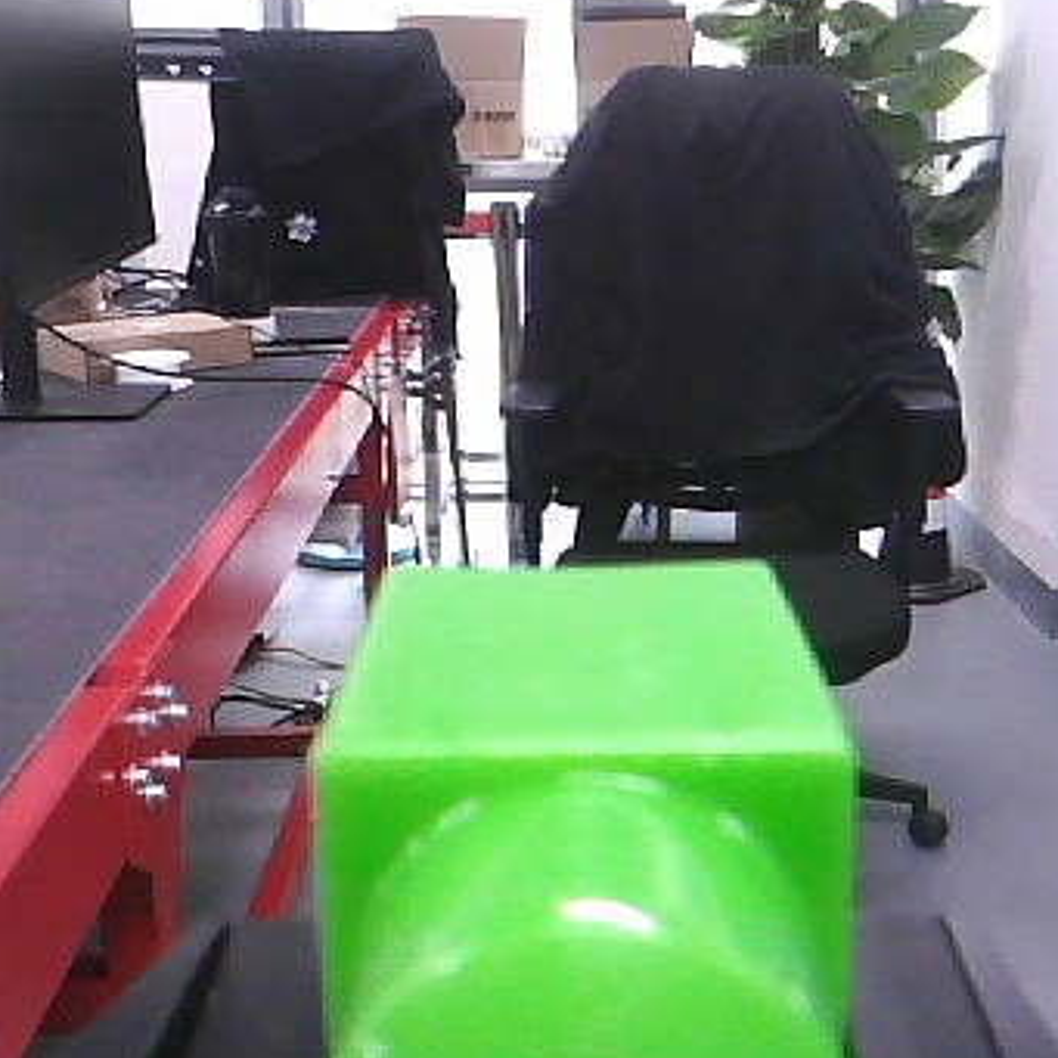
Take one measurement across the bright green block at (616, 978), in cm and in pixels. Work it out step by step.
Physical size ~ 2.8 cm
Opposite edges: (327, 978), (845, 978)
Size in pixels = 845 - 327 = 518 px
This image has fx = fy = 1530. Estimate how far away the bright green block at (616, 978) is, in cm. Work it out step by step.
Depth = focal length * physical size / size in pixels = 1530 * 2.8 / 518 = 8.3 cm
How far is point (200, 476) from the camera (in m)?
1.48
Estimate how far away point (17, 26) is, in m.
1.57
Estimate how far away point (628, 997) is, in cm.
7.5
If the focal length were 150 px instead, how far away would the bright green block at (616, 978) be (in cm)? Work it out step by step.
Depth = focal length * physical size / size in pixels = 150 * 2.8 / 518 = 0.8 cm
